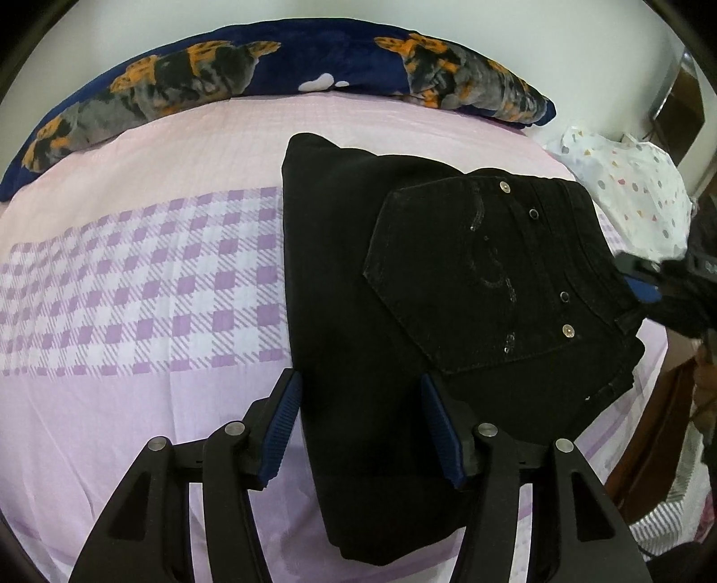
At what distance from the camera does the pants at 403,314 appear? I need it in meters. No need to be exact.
Maybe 0.13 m.

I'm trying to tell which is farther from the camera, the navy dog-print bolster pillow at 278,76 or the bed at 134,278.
I think the navy dog-print bolster pillow.

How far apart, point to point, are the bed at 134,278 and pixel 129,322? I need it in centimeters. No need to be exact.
My estimate is 3 cm.

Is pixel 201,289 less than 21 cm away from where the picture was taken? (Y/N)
Y

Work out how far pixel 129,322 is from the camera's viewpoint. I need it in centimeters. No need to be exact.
12 cm from the camera.

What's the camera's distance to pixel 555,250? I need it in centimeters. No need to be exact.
Approximately 15 cm.

